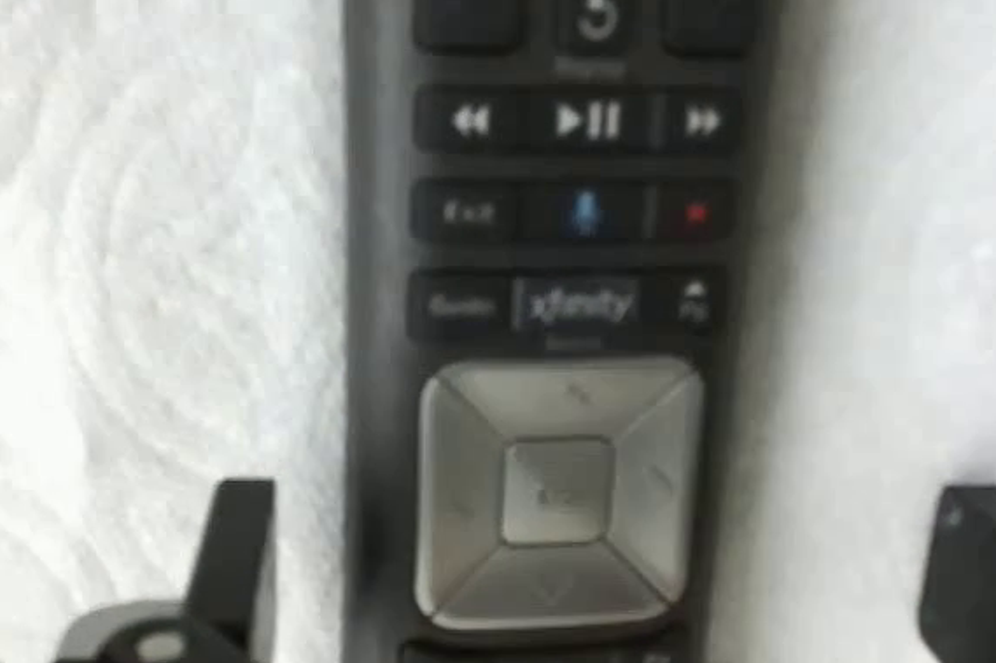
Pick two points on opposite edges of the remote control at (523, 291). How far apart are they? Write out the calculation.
Actual span: about 4.3 cm
Edges: (349, 291), (736, 291)
Span in the image = 736 - 349 = 387 px
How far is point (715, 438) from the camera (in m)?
0.153
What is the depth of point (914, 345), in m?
0.158
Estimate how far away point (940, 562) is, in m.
0.157
